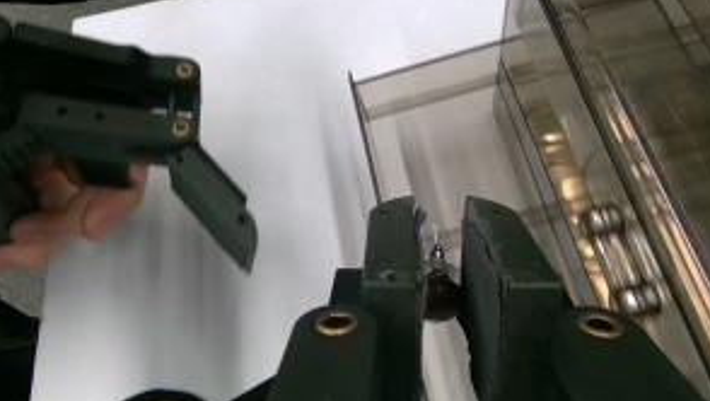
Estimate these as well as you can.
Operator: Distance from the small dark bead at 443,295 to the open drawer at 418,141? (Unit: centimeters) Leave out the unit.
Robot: 19.5
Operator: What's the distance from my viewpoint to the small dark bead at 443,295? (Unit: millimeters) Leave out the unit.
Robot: 92
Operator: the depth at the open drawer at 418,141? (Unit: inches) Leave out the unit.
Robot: 11.0
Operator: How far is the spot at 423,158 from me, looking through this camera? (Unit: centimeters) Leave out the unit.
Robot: 27.5
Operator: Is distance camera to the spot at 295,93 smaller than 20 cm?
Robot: No.
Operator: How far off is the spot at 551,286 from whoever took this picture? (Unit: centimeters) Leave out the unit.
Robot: 7.1
